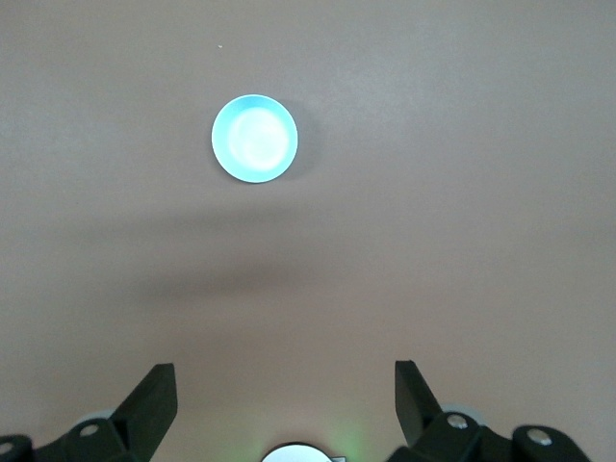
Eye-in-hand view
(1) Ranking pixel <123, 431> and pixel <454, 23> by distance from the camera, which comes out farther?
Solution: Pixel <454, 23> is the more distant one.
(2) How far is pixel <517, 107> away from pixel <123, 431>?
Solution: Just about 62.0cm.
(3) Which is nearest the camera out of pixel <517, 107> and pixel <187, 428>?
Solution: Pixel <517, 107> sits closer.
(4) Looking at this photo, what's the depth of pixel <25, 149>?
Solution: Maybe 55.6cm.
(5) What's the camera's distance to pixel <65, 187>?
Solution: Close to 56.9cm.
